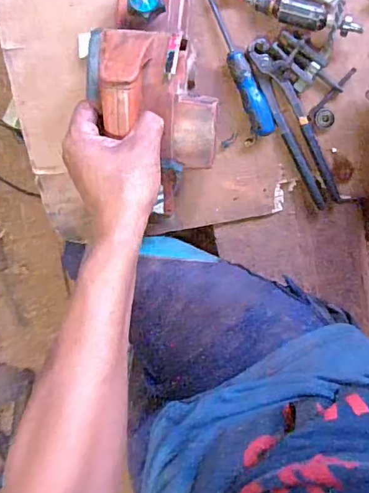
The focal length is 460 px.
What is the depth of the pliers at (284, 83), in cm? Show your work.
Opposite edges: (251, 44), (341, 199)
True span across the view: about 22.2 cm
Span in pixels = sqrt((341 - 251)^2 + (199 - 44)^2) = 179 px
Depth = focal length * true span / span in pixels = 460 * 22.2 / 179 = 57.1 cm
